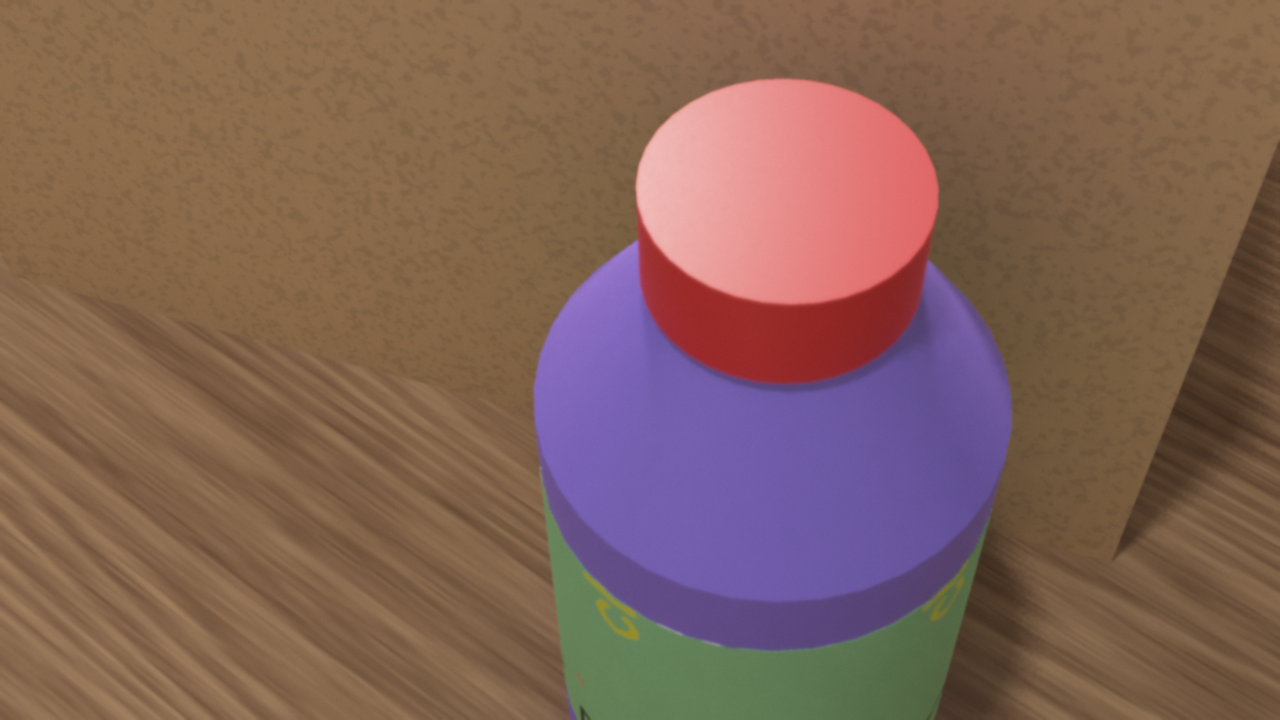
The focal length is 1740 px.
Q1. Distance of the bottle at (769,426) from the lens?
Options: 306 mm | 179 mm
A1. 179 mm

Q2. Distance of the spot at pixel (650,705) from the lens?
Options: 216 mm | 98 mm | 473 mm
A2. 216 mm

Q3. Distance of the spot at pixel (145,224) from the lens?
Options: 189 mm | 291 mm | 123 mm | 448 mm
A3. 291 mm

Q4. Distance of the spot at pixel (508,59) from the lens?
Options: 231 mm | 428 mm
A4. 231 mm

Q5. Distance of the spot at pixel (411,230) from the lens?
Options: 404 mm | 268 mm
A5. 268 mm

